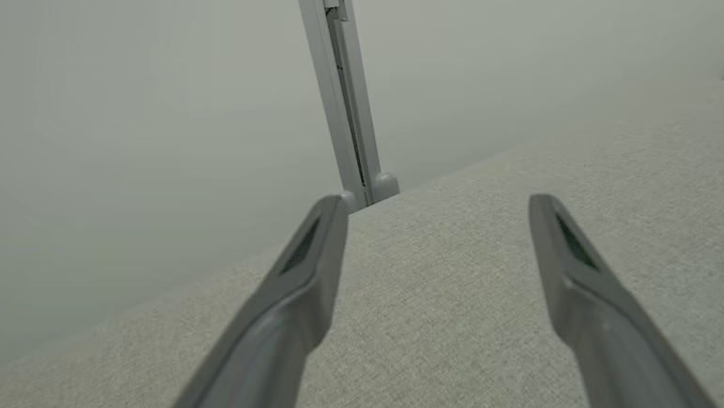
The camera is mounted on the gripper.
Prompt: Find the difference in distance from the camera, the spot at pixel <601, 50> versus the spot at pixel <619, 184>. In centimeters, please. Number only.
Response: 45.9

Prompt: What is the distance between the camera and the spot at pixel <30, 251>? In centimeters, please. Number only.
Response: 53.6

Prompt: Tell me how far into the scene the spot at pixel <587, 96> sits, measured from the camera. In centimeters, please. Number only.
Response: 81.4

